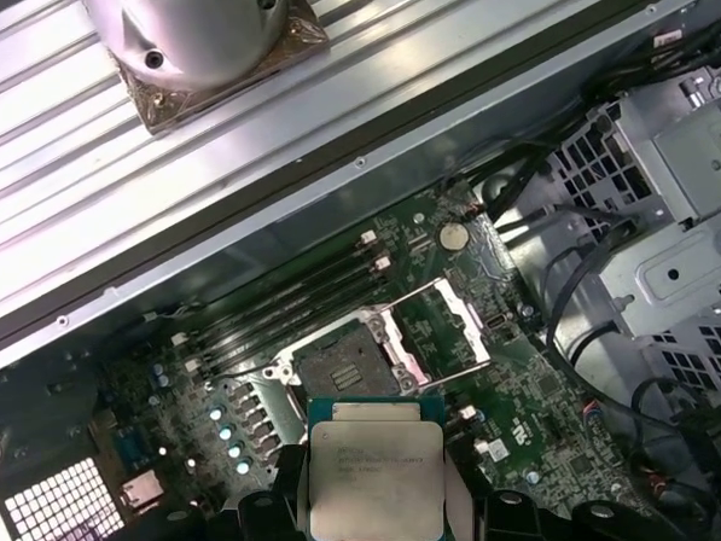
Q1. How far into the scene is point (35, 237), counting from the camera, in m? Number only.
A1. 0.367

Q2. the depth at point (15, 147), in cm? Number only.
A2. 37.1

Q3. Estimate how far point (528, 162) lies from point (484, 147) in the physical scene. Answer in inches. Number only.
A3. 1.8

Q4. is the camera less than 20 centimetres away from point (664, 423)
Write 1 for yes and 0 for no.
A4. 0

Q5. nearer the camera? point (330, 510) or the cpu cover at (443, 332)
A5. point (330, 510)

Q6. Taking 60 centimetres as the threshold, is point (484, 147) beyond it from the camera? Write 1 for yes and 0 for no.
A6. 0

